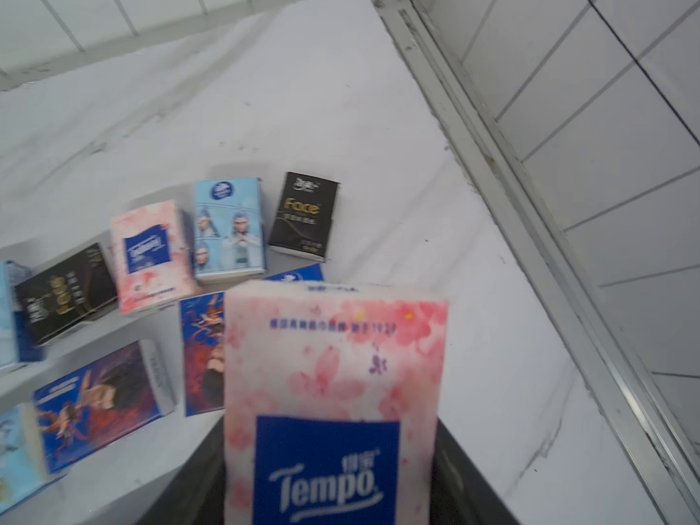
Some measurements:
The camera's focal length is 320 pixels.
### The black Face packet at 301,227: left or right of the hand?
left

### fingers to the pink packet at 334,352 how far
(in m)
about 0.041 metres

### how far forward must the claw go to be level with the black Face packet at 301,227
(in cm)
about 17.7 centimetres

